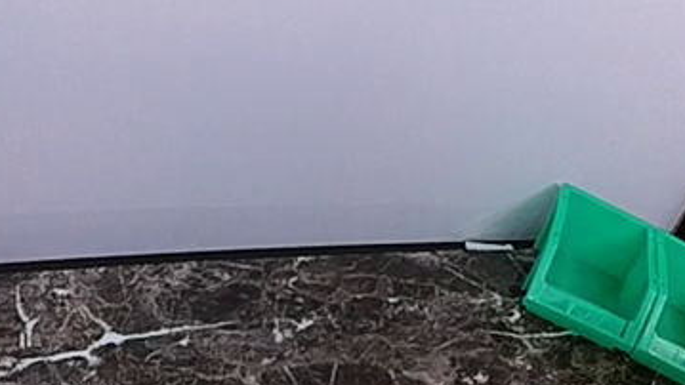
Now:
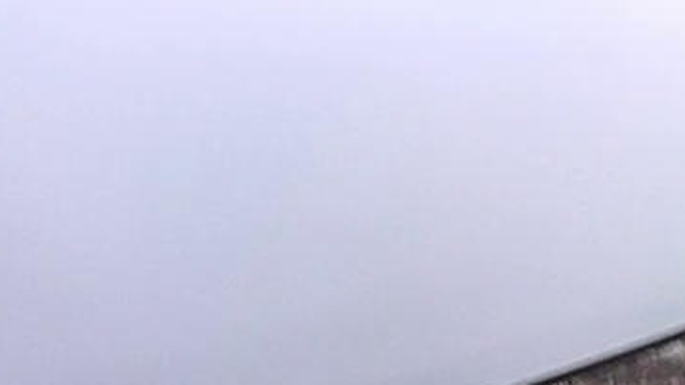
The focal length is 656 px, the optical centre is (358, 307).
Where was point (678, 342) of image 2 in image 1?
[427, 249]
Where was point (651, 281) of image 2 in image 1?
[416, 190]
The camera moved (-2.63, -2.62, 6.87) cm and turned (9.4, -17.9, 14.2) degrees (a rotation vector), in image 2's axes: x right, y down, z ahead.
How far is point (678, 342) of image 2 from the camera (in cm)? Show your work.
Same point in image 1: (427, 249)
Lens distortion: too large to triangulate
Depth ~ 57.0 cm
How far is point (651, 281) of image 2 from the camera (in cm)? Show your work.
Same point in image 1: (416, 190)
Lens distortion: too large to triangulate
Depth ~ 56.3 cm
